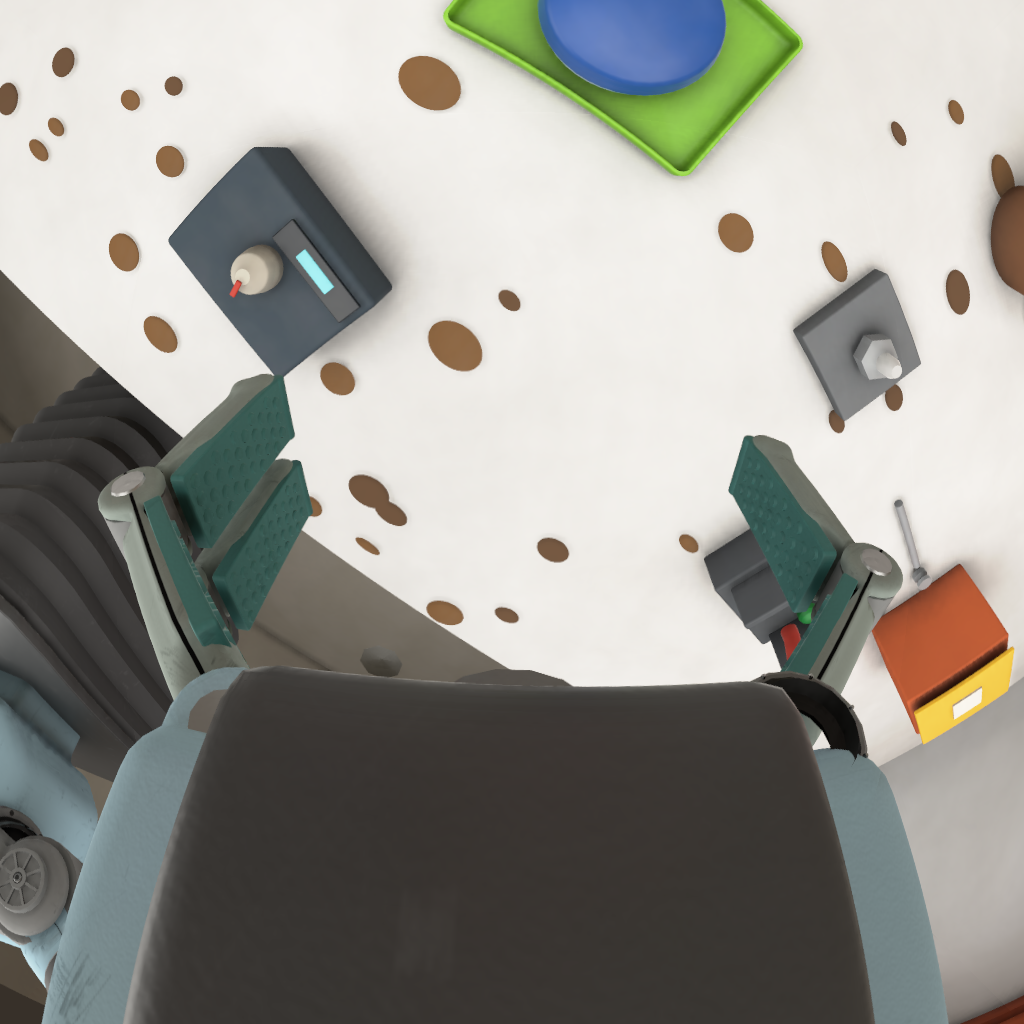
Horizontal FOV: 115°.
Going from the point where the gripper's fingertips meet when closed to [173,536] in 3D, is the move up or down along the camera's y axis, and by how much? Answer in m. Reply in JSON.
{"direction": "down", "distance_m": 0.020}

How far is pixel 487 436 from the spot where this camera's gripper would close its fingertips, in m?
0.262

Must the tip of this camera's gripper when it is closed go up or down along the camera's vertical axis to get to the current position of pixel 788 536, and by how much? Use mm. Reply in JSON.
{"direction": "down", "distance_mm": 21}

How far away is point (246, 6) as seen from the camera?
0.599 ft

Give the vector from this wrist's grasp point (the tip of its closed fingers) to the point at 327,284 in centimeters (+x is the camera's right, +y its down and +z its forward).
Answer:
(-11.0, -11.8, 13.4)

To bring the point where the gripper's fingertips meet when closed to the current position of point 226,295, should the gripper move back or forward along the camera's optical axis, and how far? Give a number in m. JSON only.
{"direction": "forward", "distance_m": 0.138}

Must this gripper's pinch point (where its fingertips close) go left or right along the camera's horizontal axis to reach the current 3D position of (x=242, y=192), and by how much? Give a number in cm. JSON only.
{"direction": "left", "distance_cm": 16.1}

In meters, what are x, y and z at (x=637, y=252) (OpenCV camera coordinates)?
(0.083, -0.171, 0.300)

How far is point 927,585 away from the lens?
0.456m

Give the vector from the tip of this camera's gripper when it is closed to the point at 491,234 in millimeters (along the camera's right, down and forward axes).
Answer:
(-15, -164, 165)

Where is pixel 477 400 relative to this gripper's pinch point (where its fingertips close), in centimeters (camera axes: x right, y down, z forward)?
(-2.7, -6.7, 23.9)

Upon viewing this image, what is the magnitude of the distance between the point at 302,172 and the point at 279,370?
0.134 meters

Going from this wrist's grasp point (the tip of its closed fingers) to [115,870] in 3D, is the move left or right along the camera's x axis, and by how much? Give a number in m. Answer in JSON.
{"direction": "left", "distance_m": 0.036}

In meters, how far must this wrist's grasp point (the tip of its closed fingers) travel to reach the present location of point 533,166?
0.242

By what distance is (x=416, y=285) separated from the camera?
31.8cm

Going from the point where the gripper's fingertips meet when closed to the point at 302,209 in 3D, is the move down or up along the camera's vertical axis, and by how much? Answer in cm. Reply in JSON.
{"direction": "up", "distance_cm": 15.9}

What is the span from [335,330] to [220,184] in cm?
12.3

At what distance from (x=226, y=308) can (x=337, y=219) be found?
92 mm

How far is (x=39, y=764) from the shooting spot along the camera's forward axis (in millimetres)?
267

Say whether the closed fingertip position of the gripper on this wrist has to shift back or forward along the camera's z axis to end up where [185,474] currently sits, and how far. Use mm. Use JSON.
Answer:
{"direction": "back", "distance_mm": 50}
